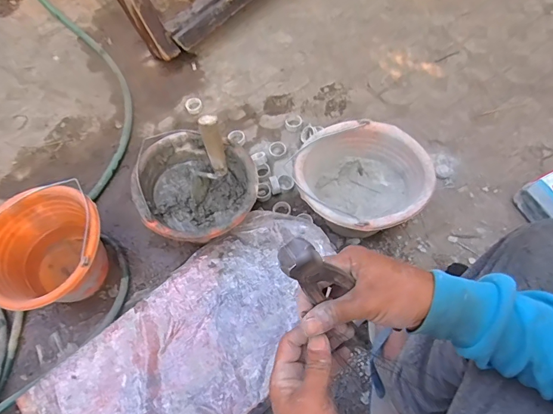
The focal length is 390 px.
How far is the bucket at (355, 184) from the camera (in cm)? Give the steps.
Endpoints: (292, 175), (436, 175)
Physical size ≈ 30.4 cm
Size in pixels = 436 − 292 = 144 px
Distance from the camera = focal length × physical size / size in pixels = 390 × 30.4 / 144 = 82.3 cm
